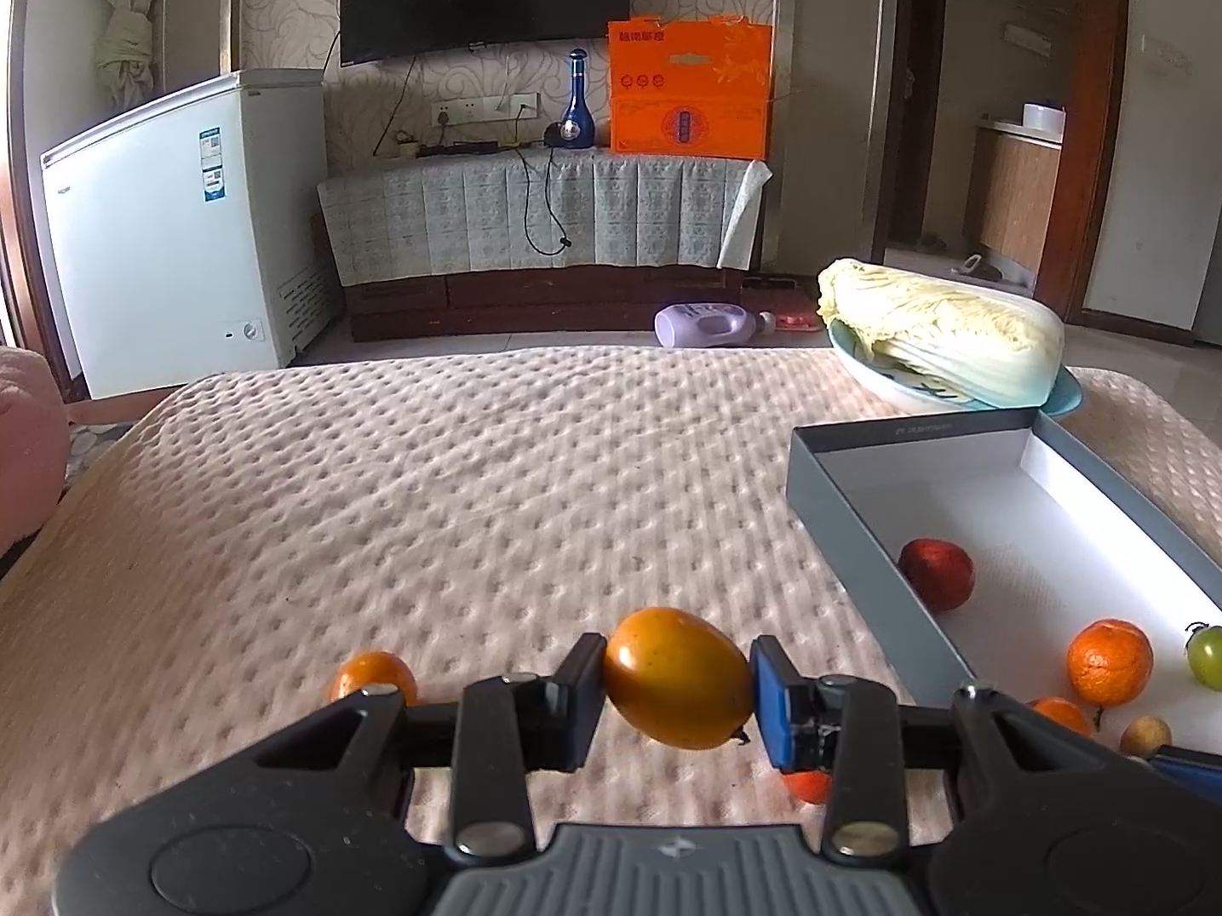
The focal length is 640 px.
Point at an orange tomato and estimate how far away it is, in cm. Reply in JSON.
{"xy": [679, 690], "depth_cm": 12.9}
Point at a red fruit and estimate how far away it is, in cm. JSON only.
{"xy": [937, 575], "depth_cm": 24.8}
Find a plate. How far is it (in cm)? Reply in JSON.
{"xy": [1068, 392], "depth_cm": 41.1}
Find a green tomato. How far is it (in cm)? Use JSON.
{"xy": [1216, 658], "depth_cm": 20.9}
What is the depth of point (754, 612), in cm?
26.9
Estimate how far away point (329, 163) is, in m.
1.689
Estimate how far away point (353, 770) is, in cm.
7.0
